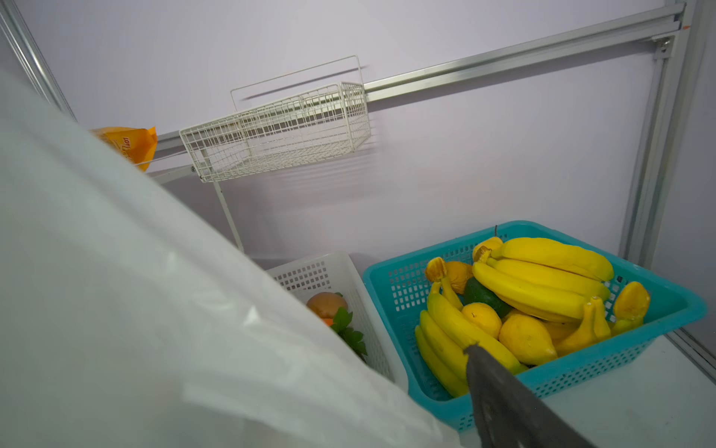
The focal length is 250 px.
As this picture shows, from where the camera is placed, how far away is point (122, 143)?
34.7cm

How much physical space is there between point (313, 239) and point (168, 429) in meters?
0.55

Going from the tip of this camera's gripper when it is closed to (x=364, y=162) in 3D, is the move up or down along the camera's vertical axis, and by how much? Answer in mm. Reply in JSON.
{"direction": "up", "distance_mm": 154}

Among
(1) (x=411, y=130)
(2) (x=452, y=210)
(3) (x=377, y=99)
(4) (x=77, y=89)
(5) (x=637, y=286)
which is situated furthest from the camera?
(4) (x=77, y=89)

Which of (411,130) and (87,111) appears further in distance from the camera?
(87,111)

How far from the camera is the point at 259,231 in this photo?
63.6cm

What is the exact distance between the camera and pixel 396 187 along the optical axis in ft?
1.71

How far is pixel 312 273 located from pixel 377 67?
1.298ft

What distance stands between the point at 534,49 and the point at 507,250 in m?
0.29

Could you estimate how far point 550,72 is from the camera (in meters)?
0.40

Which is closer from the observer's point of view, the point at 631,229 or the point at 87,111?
the point at 631,229

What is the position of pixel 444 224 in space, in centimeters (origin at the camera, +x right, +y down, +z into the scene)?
(19.3, 1.6, 53.2)

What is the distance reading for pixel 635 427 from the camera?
278mm

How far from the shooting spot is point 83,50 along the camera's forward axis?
53.9 cm

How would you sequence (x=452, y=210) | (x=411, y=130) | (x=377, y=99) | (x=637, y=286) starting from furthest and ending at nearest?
(x=452, y=210) > (x=411, y=130) > (x=377, y=99) > (x=637, y=286)

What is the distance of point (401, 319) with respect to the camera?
474mm

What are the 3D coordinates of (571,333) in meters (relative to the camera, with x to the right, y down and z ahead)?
(0.260, 0.131, 0.299)

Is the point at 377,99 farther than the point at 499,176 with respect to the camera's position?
No

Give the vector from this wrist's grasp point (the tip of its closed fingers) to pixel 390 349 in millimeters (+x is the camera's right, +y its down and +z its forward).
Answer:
(45, 97, 205)

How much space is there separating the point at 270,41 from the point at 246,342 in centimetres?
52.2

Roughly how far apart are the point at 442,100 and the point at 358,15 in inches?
7.54

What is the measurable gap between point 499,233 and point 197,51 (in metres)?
0.68

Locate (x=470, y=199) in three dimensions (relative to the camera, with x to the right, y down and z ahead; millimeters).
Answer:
(234, -33, 501)

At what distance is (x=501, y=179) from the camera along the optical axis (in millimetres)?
475

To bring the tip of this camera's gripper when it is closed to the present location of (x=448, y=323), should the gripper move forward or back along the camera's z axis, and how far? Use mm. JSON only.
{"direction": "forward", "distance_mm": 248}

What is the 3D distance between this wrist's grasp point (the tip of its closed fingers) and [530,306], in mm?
328

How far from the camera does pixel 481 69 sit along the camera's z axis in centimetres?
39.6
